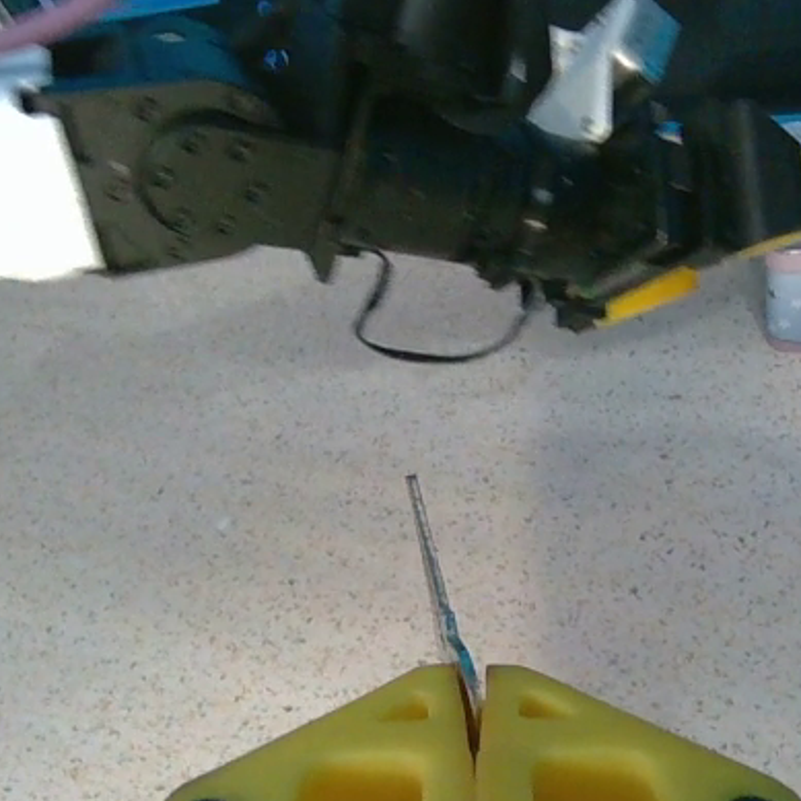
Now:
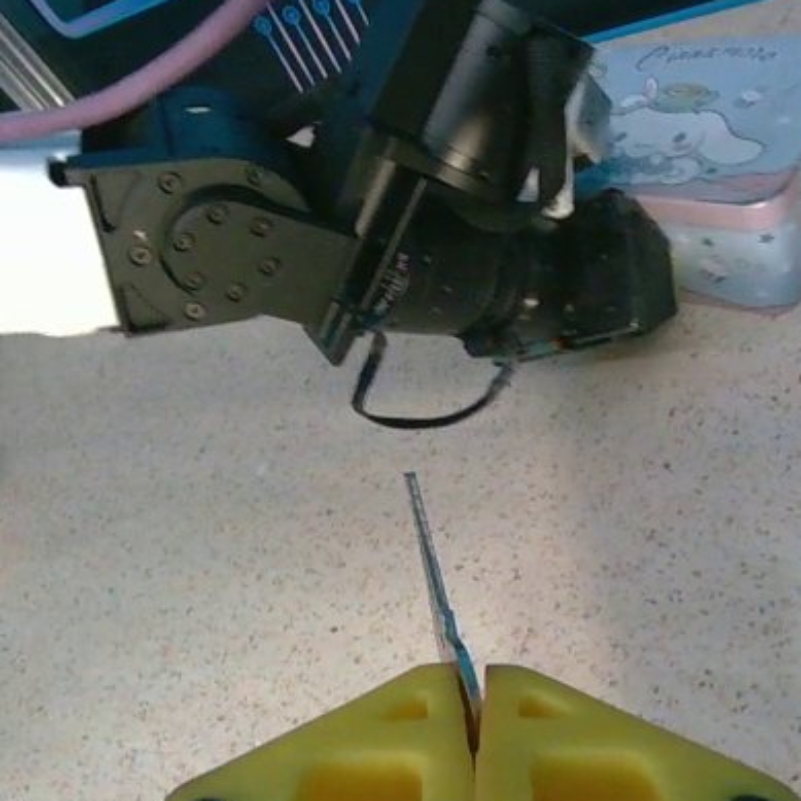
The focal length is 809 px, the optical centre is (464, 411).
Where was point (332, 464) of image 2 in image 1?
[298, 530]
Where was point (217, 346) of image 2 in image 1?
[184, 380]
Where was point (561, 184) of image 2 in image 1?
moved
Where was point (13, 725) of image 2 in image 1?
out of view
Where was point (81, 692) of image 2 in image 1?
[7, 738]
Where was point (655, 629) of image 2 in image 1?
hidden
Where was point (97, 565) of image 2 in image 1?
[36, 598]
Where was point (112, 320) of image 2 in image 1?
moved
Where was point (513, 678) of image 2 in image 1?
on the gripper
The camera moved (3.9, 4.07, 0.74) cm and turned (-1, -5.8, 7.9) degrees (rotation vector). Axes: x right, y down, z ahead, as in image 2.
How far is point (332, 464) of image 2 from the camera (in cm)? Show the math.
In image 1: (298, 530)
Lens distortion: small
With the camera's turn undone = (298, 530) rotated by (1, 5.8, -7.9) degrees = (399, 530)
Parallax in x = 399 - 332 = 67 px
Pixels from centre = 399 - 464 = -65 px
Depth = (focal length * move right - pixels from centre * move ahead) / parallax = (809 * 3.9 - (-65) * 0.74) / 67 = (3155.1 - (-48.1)) / 67 = 3203.2 / 67 = 47.8 cm
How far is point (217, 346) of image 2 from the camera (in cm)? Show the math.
In image 1: (184, 380)
Lens distortion: small
With the camera's turn undone = (184, 380) rotated by (1, 5.8, -7.9) degrees = (270, 399)
Parallax in x = 270 - 217 = 53 px
Pixels from centre = 270 - 464 = -194 px
Depth = (focal length * move right - pixels from centre * move ahead) / parallax = (809 * 3.9 - (-194) * 0.74) / 53 = (3155.1 - (-143.56)) / 53 = 3298.66 / 53 = 62.2 cm
